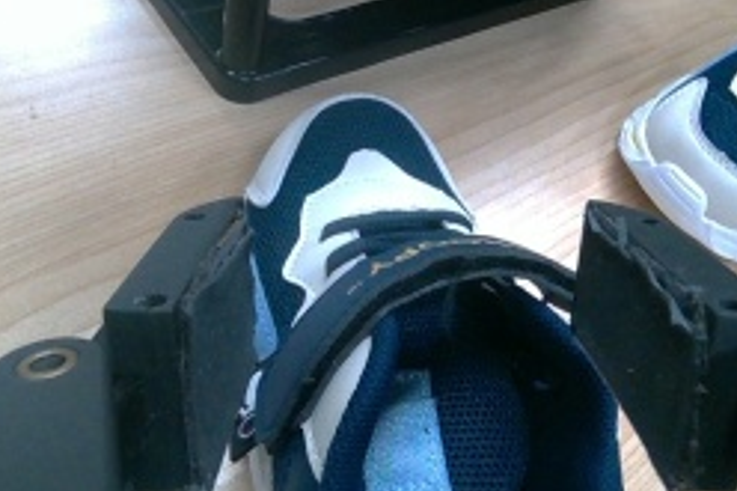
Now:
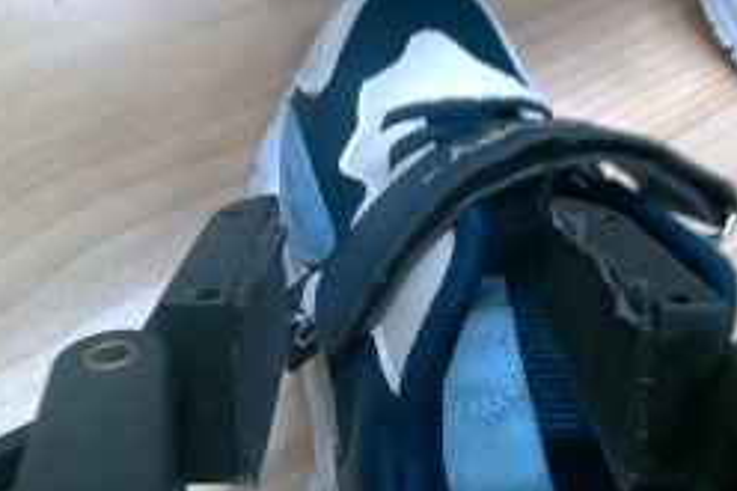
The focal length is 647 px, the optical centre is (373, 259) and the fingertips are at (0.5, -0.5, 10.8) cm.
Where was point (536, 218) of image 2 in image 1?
[442, 325]
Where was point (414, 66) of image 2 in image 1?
[352, 181]
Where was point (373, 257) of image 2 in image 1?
[304, 360]
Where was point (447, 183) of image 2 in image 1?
[367, 294]
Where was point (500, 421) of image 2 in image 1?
out of view
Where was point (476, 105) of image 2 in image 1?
[405, 217]
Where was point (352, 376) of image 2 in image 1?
[285, 465]
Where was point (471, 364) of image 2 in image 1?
[397, 452]
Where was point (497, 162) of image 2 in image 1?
[406, 278]
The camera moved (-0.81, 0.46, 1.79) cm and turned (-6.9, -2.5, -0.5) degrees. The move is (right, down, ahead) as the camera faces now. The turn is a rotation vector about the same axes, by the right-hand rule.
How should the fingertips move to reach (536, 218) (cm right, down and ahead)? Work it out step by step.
In image 1: (442, 325)
Lens distortion: small
With the camera's turn undone = (442, 325) rotated by (6.9, 2.5, 0.5) degrees = (470, 248)
Disparity in x = 470 - 536 = -66 px
Pixels from centre = 470 - 373 = 97 px
Depth = (focal length · move right - pixels from centre · move ahead) / disparity = (647 · (-0.81) - 97 · 1.79) / (-66) = (-524.07 - 173.63) / (-66) = -697.7 / (-66) = 10.6 cm
Right of the camera = (x - centre x) · depth / focal length = (536 - 373) · 10.6 / 647 = 2.7 cm
Down from the camera = (y - centre y) · depth / focal length = (218 - 259) · 10.6 / 647 = -0.7 cm
Offset = (right, down, depth) - fingertips = (2.7, -0.7, 10.6) - (0.5, -0.5, 10.8) = (2.2, -0.2, -0.2) cm
If I closed now, would that point be between the fingertips? maybe
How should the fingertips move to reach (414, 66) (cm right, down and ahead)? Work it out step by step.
In image 1: (352, 181)
Lens distortion: small
With the camera's turn undone = (352, 181) rotated by (6.9, 2.5, 0.5) degrees = (381, 100)
Disparity in y = 100 - 66 = 34 px
Pixels from centre = 100 - 259 = -159 px
Depth = (focal length · move down - pixels from centre · move ahead) / disparity = (647 · 0.46 - (-159) · 1.79) / 34 = (297.62 - (-284.61)) / 34 = 582.23 / 34 = 17.1 cm
Right of the camera = (x - centre x) · depth / focal length = (414 - 373) · 17.1 / 647 = 1.1 cm
Down from the camera = (y - centre y) · depth / focal length = (66 - 259) · 17.1 / 647 = -5.1 cm
Offset = (right, down, depth) - fingertips = (1.1, -5.1, 17.1) - (0.5, -0.5, 10.8) = (0.6, -4.6, 6.3) cm
If I closed now, would that point be between the fingertips? no
